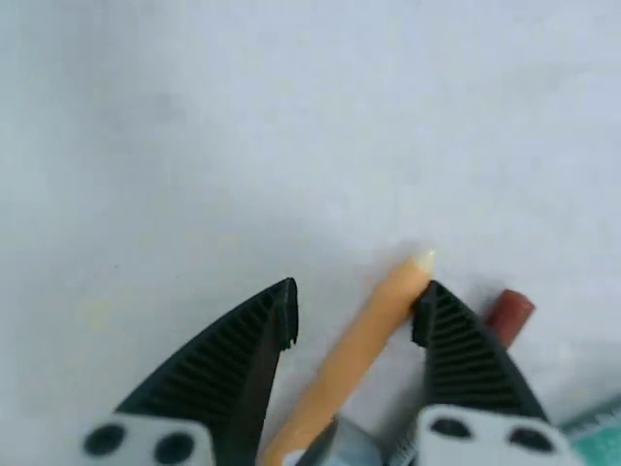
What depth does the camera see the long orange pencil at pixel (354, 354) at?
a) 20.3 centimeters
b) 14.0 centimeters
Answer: b) 14.0 centimeters
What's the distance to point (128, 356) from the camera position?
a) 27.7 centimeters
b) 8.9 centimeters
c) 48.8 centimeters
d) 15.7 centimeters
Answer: d) 15.7 centimeters
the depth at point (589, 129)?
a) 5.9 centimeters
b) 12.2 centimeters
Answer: b) 12.2 centimeters
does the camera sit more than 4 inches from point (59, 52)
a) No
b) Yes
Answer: b) Yes
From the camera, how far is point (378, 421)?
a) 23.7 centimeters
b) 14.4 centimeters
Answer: b) 14.4 centimeters
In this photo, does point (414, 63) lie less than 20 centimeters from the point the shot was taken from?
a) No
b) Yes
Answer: b) Yes
